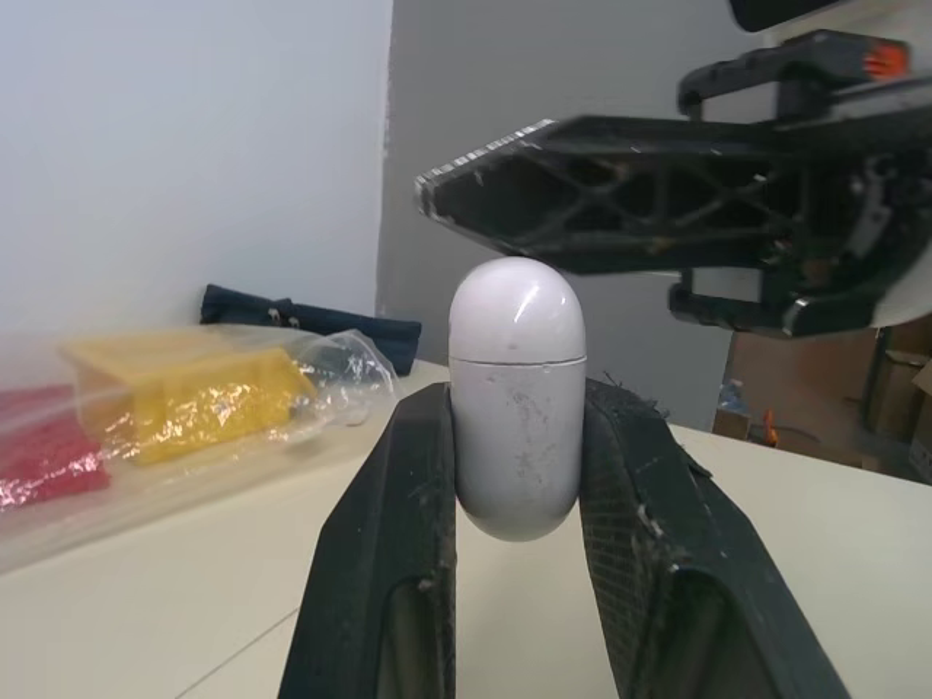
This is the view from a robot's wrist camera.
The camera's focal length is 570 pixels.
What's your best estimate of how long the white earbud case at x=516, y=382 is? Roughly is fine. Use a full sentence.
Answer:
Lengthwise, the white earbud case at x=516, y=382 comes in at around 43 mm.
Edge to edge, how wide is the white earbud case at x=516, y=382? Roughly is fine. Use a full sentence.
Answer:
The width of the white earbud case at x=516, y=382 is 20 mm.
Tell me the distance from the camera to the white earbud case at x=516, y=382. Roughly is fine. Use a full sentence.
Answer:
From the lens, the white earbud case at x=516, y=382 is about 78 mm away.
